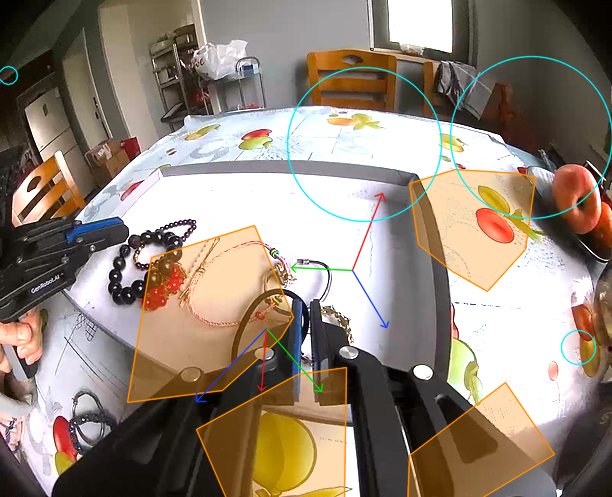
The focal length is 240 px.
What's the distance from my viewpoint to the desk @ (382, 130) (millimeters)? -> Around 349mm.
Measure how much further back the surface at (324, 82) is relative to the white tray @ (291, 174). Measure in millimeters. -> The surface at (324, 82) sits 683mm further back.
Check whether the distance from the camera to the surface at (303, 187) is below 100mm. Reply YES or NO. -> NO
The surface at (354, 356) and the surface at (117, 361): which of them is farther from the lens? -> That's the surface at (117, 361).
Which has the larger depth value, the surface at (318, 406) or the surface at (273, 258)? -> It would be the surface at (273, 258).
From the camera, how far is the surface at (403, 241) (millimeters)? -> It's 178mm away.
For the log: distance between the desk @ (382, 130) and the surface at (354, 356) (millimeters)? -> Straight line: 384mm.
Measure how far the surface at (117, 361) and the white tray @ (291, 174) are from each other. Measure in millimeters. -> roughly 229mm
